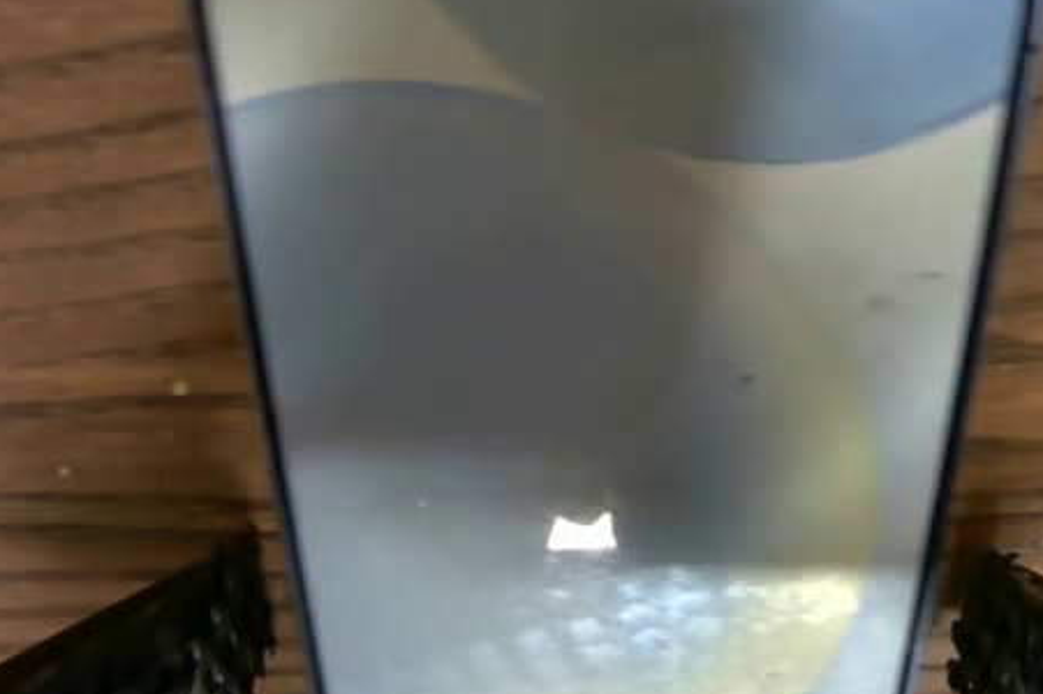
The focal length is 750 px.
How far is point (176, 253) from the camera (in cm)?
8.0
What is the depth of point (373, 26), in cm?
7.3
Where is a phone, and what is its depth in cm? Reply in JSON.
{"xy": [614, 137], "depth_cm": 7.7}
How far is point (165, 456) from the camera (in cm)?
8.9
